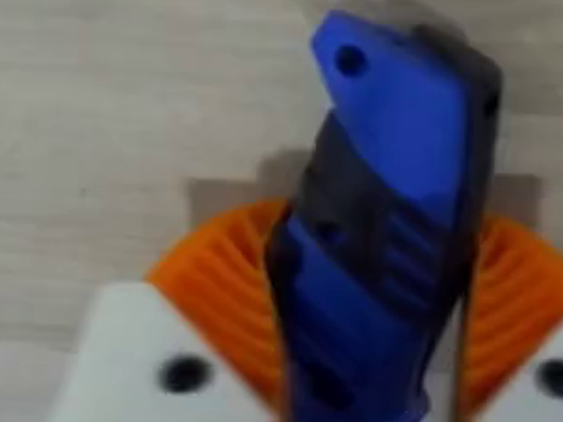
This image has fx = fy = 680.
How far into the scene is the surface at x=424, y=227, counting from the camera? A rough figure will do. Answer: about 167 mm
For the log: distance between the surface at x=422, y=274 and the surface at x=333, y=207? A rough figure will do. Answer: about 28 mm
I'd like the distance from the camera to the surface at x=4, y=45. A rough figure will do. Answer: about 187 mm
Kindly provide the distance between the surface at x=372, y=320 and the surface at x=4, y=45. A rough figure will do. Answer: about 120 mm
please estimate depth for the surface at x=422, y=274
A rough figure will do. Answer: about 169 mm
